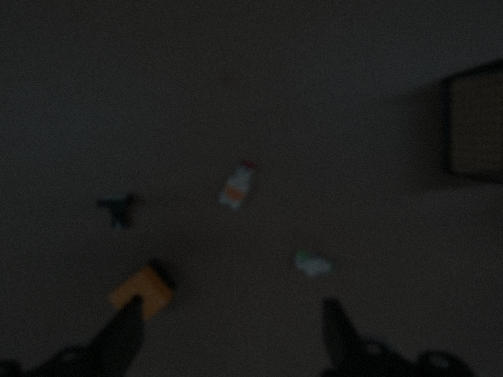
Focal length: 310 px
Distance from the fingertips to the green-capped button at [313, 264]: 37.9 cm.
